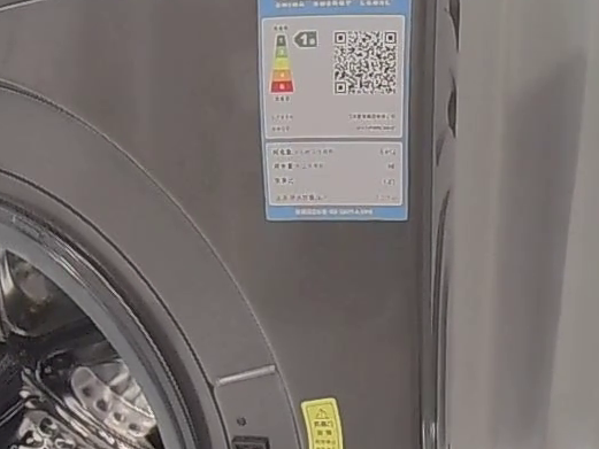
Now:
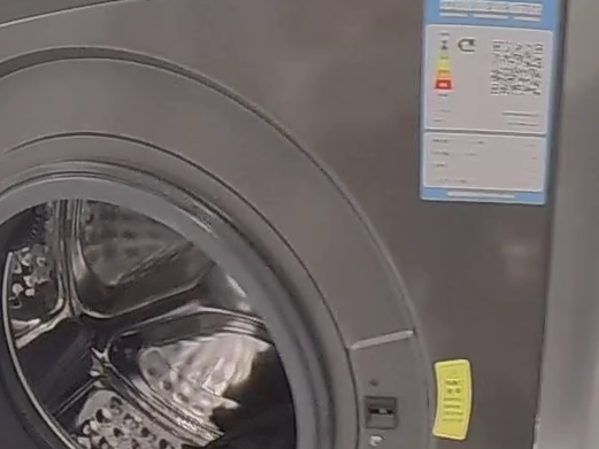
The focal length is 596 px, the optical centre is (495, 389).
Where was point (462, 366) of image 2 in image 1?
[329, 406]
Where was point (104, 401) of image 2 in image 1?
[34, 422]
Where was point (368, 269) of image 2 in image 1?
[222, 298]
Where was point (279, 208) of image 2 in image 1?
[128, 233]
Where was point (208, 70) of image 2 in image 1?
[45, 88]
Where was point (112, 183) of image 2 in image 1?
out of view
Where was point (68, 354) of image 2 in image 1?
out of view
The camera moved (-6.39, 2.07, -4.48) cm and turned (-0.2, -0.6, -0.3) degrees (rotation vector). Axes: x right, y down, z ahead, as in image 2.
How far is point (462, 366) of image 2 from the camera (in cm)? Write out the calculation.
Match in image 1: (329, 406)
Lens distortion: small
With the camera's turn undone = (329, 406) rotated by (0.2, 0.6, 0.3) degrees = (336, 403)
Shift in x = 336 - 462 = -126 px
Pixels from centre = 336 - 495 = -159 px
Depth = (focal length * move right - pixels from centre * move ahead) / shift = (596 * (-6.39) - (-159) * (-4.48)) / (-126) = (-3808.44 - 712.32) / (-126) = -4520.76 / (-126) = 35.9 cm
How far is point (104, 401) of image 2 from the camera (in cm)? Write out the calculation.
Match in image 1: (34, 422)
Lens distortion: too large to triangulate
Depth ~ 66.8 cm
